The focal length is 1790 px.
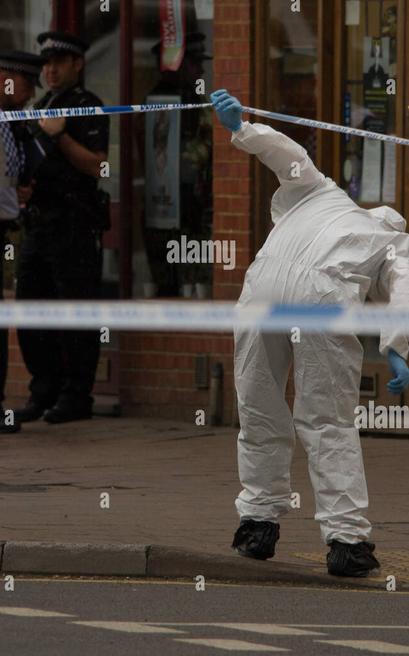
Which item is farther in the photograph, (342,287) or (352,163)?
(352,163)

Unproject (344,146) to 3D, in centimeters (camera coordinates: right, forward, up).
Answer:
(90, 1149, 117)

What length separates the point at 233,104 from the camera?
7257mm

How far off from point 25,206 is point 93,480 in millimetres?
2646

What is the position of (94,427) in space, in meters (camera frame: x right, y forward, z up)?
(-0.71, 11.60, -0.65)

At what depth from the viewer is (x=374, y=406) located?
11300mm

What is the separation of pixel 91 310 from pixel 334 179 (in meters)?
1.86

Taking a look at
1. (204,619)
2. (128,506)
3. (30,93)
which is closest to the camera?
(204,619)

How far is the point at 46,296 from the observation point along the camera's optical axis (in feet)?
38.7

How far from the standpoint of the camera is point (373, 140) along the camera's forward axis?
11.3 m

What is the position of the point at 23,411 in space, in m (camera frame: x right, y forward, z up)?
(-1.18, 11.66, -0.55)

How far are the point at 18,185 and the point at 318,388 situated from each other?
4.61 meters

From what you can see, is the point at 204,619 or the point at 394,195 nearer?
the point at 204,619

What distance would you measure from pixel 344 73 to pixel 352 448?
15.6 ft

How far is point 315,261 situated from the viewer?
7129 millimetres

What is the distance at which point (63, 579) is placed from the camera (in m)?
7.44

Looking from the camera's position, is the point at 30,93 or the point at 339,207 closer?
the point at 339,207

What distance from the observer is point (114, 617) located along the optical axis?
21.4 ft

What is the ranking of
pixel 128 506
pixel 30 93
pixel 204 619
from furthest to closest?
pixel 30 93
pixel 128 506
pixel 204 619

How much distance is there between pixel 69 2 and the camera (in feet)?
40.6

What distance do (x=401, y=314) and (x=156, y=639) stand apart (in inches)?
65.1

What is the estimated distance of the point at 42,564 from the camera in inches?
296

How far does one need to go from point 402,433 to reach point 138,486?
248 centimetres
